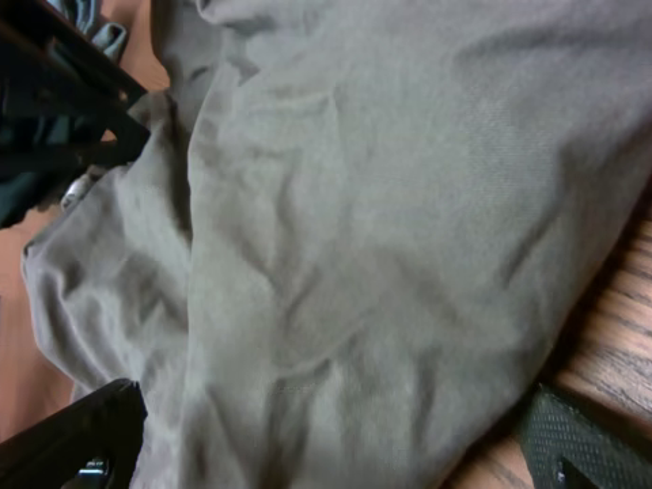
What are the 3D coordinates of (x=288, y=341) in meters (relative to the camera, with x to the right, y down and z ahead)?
(-0.008, 0.022, 0.100)

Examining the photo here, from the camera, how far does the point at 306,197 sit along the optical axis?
114 mm

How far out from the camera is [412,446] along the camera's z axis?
87 millimetres

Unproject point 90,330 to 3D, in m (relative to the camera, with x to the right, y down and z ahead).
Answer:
(-0.095, 0.035, 0.177)

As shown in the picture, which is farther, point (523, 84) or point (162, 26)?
point (162, 26)

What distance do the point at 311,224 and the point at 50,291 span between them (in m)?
0.142

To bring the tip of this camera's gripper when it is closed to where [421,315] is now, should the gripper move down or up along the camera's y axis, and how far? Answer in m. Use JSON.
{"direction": "up", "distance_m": 0.020}

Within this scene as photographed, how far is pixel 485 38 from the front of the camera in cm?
8.1

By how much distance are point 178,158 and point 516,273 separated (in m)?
0.159

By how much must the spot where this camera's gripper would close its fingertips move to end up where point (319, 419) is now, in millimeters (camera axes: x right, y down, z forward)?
(-2, 2, -2)

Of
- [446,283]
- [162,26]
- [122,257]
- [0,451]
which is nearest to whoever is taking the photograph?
[0,451]

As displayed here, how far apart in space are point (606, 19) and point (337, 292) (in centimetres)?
7.1

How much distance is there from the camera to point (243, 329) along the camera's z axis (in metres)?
0.106

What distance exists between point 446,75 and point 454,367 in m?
0.058

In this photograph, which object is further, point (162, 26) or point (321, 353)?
point (162, 26)

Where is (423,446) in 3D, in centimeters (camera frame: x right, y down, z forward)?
(1.9, 4.0, 8.6)

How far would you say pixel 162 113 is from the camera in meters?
0.215

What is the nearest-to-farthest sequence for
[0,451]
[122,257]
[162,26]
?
[0,451]
[122,257]
[162,26]

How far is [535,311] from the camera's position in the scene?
8.0 cm

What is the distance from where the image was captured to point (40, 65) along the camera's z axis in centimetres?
17.0

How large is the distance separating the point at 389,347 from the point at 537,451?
37mm

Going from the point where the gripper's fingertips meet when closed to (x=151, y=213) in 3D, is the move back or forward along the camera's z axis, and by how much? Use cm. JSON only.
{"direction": "forward", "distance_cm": 8.5}

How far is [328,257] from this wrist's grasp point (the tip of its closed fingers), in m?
0.033

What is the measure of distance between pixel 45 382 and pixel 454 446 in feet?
1.552

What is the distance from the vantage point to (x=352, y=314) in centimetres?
9.6

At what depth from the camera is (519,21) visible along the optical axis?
3.03 inches

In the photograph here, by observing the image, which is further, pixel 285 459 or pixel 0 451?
pixel 285 459
